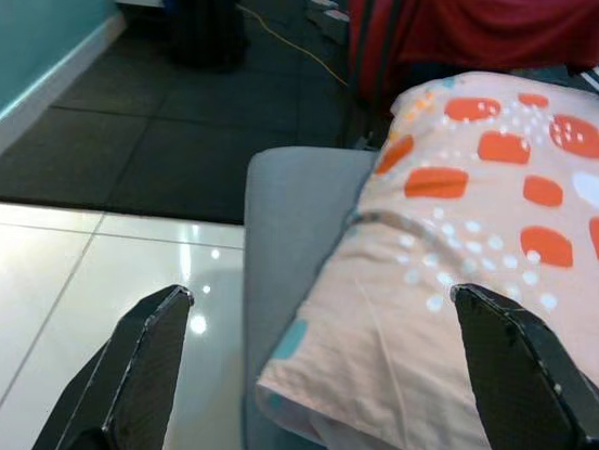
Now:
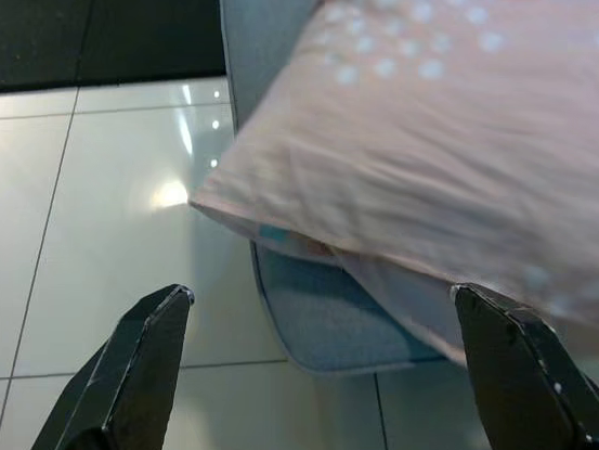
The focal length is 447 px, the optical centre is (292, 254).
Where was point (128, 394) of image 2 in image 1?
on the gripper
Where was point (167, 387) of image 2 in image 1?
on the gripper
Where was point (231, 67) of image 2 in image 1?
[251, 229]
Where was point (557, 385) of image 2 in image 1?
on the gripper
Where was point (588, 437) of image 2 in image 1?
on the gripper
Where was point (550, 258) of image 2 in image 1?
hidden
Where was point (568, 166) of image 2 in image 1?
hidden
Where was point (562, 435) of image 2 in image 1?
on the gripper
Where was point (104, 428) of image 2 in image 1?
on the gripper
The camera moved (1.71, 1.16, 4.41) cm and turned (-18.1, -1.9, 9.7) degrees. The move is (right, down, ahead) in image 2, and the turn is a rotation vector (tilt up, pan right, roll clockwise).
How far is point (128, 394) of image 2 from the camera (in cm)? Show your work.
Same point in image 1: it moves with the camera, so can't triangulate
Estimated depth ~ 7.5 cm
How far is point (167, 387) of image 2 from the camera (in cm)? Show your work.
Same point in image 1: it moves with the camera, so can't triangulate
Estimated depth ~ 9.3 cm
